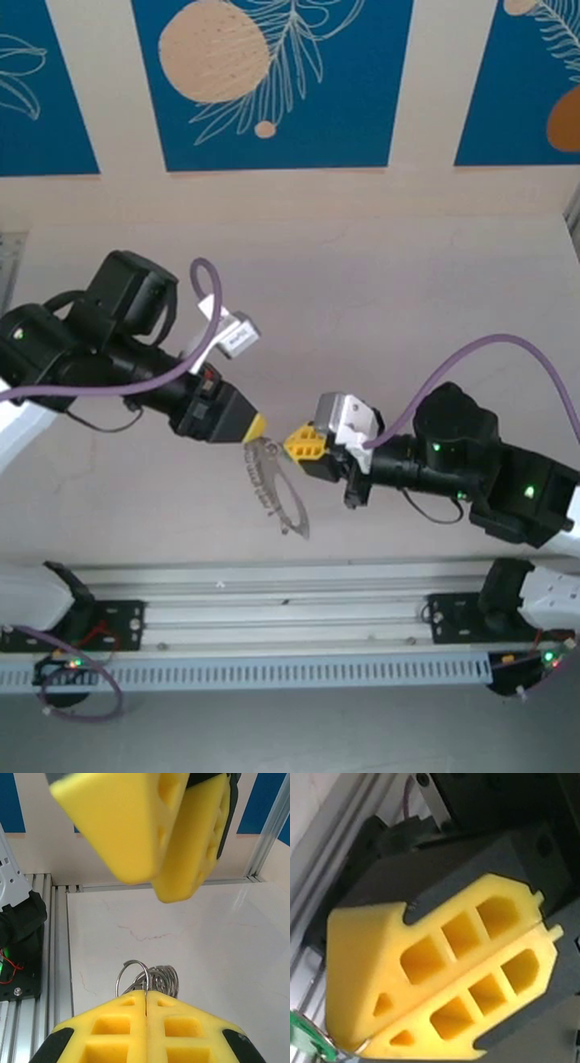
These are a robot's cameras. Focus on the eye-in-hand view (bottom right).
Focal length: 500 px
Query: Range to the point at (359, 814)?
[A] 13.9 inches
[B] 24.0 inches
Result: [B] 24.0 inches
Query: Please report the distance between the lens and the point at (491, 797).
[A] 6.1 inches
[B] 12.0 inches
Result: [A] 6.1 inches
Query: Which is more close to camera, the point at (370, 966) or the point at (308, 993)?
[A] the point at (308, 993)
[B] the point at (370, 966)
Result: [B] the point at (370, 966)
